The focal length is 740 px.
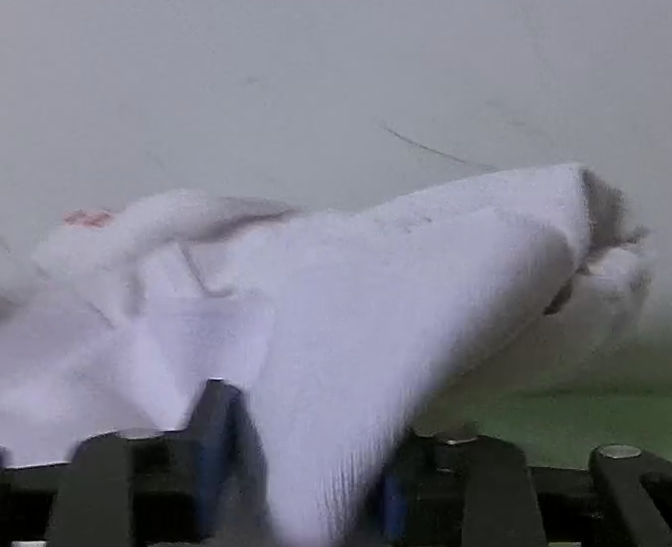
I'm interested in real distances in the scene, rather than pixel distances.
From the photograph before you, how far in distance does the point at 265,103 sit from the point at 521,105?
0.11 meters

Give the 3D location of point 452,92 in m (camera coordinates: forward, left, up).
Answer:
(0.295, -0.048, 0.073)

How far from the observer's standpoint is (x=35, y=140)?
1.261 ft

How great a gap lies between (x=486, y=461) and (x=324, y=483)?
0.102 feet

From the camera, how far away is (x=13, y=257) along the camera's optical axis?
441 millimetres

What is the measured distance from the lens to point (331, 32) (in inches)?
11.77

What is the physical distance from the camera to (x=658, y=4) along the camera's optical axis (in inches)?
9.78

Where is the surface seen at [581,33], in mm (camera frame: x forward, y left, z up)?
(265, -95, 91)

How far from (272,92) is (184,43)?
0.05 meters

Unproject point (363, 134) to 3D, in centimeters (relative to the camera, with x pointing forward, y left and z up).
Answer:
(31.8, -1.2, 6.0)

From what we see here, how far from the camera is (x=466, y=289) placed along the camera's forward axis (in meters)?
0.12

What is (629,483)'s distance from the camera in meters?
0.08

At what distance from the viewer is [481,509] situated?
0.08 metres

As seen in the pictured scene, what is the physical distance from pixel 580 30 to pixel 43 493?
9.93 inches

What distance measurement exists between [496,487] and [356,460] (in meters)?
0.03

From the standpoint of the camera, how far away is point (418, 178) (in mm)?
320

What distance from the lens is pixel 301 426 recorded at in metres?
0.12

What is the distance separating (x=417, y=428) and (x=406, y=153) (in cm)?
21.3
